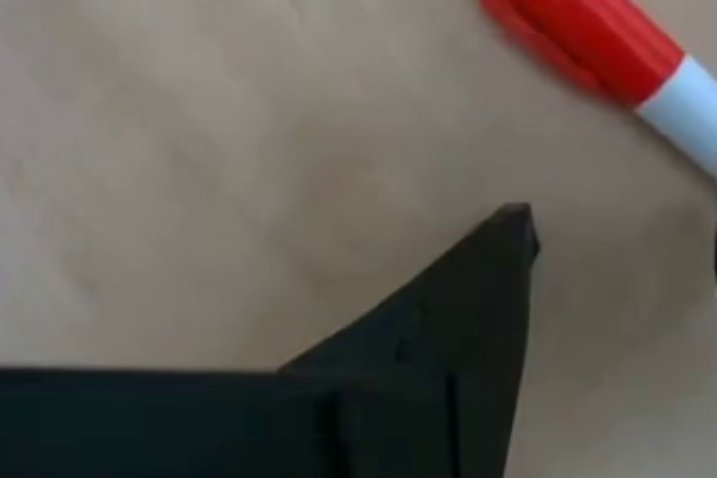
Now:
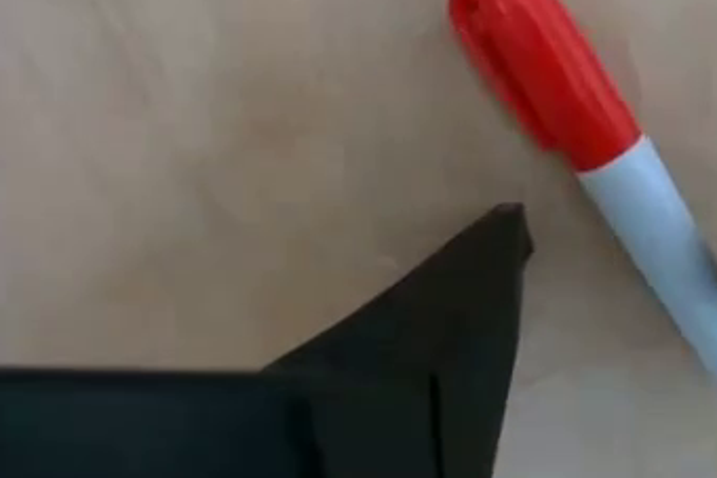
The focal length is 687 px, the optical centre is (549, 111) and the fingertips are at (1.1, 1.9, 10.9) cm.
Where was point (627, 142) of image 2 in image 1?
[673, 63]
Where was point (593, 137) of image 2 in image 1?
[640, 68]
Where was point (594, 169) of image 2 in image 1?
[649, 98]
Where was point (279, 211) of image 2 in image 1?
[366, 250]
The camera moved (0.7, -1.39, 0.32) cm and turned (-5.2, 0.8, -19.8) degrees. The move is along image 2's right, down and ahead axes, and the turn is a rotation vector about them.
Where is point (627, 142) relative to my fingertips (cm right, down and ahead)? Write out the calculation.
Same point in image 1: (673, 63)
Lens distortion: small
Without the rotation = (673, 63) rotated by (5.2, -0.8, 19.8) degrees = (684, 45)
Disparity in y = 45 − 142 = -97 px
Pixels from centre = 45 − 111 = -66 px
Depth = (focal length × move down − pixels from centre × move ahead) ÷ disparity = (687 × (-1.39) − (-66) × 0.32) ÷ (-97) = (-954.93 − (-21.12)) ÷ (-97) = -933.81 ÷ (-97) = 9.6 cm
Right of the camera = (x − centre x) × depth ÷ focal length = (627 − 549) × 9.6 ÷ 687 = 1.1 cm
Down from the camera = (y − centre y) × depth ÷ focal length = (142 − 111) × 9.6 ÷ 687 = 0.4 cm
From the fingertips = (right, down, depth) − fingertips = (1.1, 0.4, 9.6) − (1.1, 1.9, 10.9) = (0.0, -1.5, -1.3) cm
Is that point where the fingertips would close? maybe
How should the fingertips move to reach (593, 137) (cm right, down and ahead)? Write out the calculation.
Same point in image 1: (640, 68)
Lens distortion: small
Without the rotation = (640, 68) rotated by (5.2, -0.8, 19.8) degrees = (651, 38)
Disparity in y = 38 − 137 = -99 px
Pixels from centre = 38 − 111 = -73 px
Depth = (focal length × move down − pixels from centre × move ahead) ÷ disparity = (687 × (-1.39) − (-73) × 0.32) ÷ (-99) = (-954.93 − (-23.36)) ÷ (-99) = -931.57 ÷ (-99) = 9.4 cm
Right of the camera = (x − centre x) × depth ÷ focal length = (593 − 549) × 9.4 ÷ 687 = 0.6 cm
Down from the camera = (y − centre y) × depth ÷ focal length = (137 − 111) × 9.4 ÷ 687 = 0.4 cm
From the fingertips = (right, down, depth) − fingertips = (0.6, 0.4, 9.4) − (1.1, 1.9, 10.9) = (-0.5, -1.5, -1.5) cm
Is that point where the fingertips would close? no
